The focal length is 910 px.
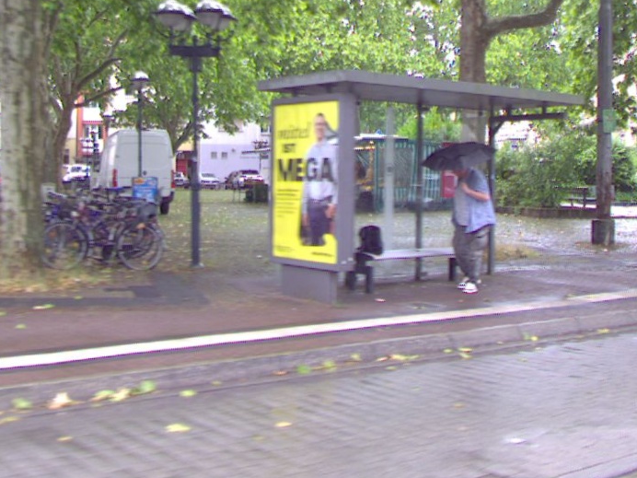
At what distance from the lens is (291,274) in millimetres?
10553

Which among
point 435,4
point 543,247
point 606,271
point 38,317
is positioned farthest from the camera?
point 435,4

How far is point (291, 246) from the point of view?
10.5 metres

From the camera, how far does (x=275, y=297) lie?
10343 mm

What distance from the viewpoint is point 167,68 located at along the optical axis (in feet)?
148

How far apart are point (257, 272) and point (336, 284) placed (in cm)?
335

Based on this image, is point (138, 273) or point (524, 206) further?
point (524, 206)

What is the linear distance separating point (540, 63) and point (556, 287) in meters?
56.1

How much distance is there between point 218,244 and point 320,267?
8.15 meters

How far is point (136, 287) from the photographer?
427 inches

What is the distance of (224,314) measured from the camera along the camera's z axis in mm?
9150

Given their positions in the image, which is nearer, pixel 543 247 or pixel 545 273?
pixel 545 273

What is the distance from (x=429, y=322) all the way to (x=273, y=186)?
8.72ft

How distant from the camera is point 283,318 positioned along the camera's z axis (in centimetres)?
898

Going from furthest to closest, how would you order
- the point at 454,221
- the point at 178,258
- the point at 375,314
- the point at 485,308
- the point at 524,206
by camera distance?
the point at 524,206 > the point at 178,258 > the point at 454,221 > the point at 485,308 > the point at 375,314

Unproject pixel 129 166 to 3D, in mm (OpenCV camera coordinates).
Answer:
(-5850, -2161, 27902)

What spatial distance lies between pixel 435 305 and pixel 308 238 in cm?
157

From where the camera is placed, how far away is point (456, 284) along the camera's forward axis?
39.6 ft

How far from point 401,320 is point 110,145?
22101 millimetres

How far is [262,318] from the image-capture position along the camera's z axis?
8.93 m

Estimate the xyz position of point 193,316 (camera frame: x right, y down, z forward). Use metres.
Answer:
(-1.21, 0.71, 8.86)

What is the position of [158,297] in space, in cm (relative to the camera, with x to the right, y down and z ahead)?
(-178, 62, 1017)

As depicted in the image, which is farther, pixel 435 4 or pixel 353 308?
pixel 435 4
